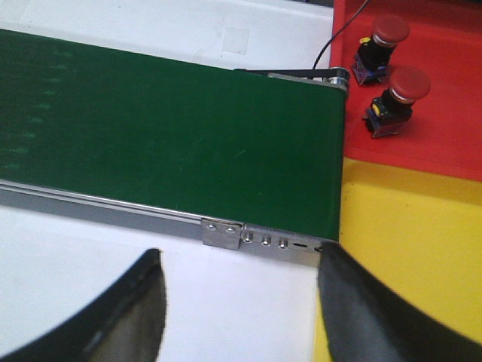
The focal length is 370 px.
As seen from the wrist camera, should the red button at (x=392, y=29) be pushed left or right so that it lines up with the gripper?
left

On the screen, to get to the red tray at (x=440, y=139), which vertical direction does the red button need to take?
down

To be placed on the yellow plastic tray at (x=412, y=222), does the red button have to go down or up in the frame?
down

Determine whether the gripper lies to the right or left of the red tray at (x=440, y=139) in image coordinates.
left

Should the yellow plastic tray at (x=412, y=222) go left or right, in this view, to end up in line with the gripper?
left

